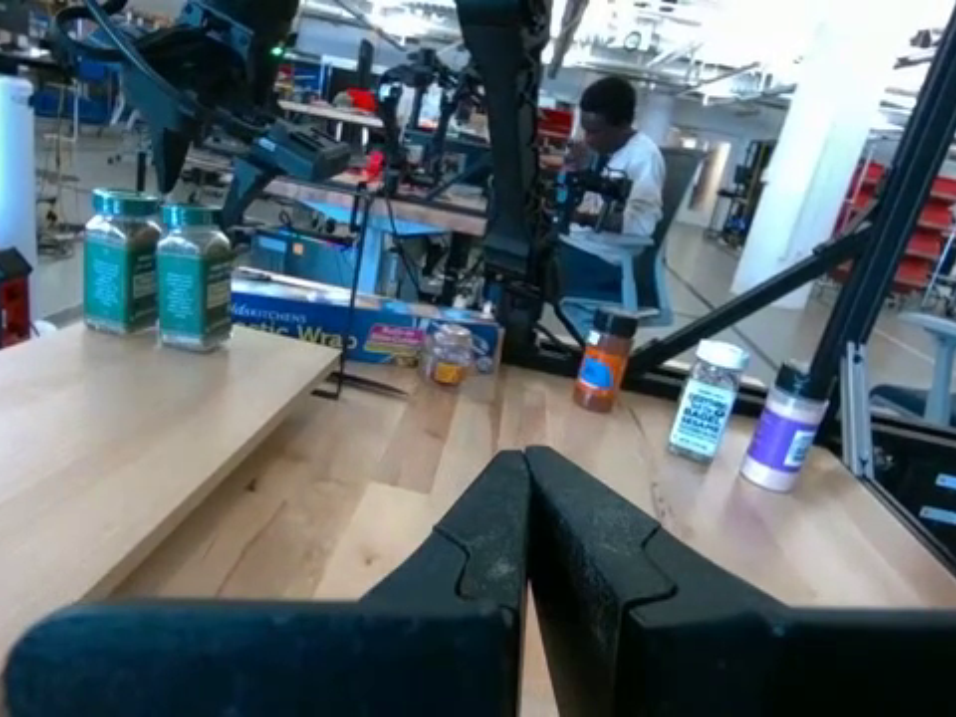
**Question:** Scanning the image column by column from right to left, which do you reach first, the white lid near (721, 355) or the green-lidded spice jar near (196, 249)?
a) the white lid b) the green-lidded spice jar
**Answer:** a

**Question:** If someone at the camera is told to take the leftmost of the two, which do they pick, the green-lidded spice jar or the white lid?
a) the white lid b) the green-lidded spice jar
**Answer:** b

